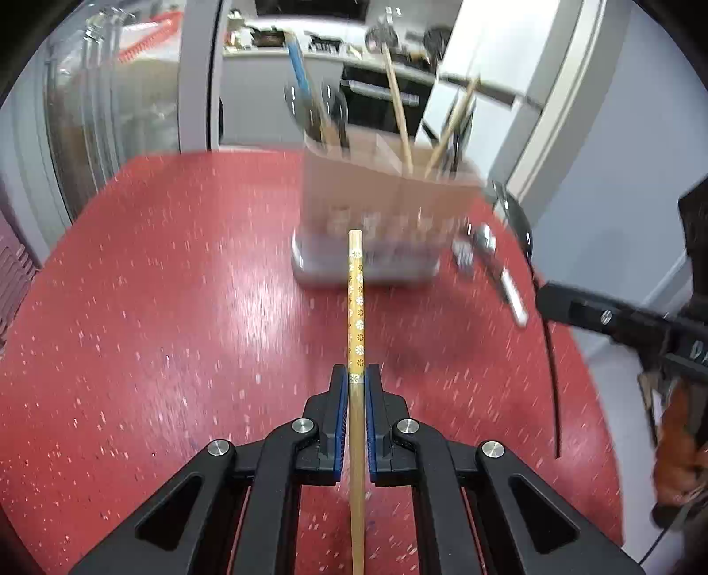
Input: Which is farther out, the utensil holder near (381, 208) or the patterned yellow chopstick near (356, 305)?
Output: the utensil holder
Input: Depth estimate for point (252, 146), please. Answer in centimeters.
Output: 170.5 cm
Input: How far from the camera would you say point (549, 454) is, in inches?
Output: 7.5 in
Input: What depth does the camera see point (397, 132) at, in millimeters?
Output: 1614 mm
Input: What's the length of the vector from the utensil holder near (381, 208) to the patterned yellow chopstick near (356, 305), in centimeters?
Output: 10.1 cm
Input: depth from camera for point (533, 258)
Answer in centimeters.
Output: 53.0 cm
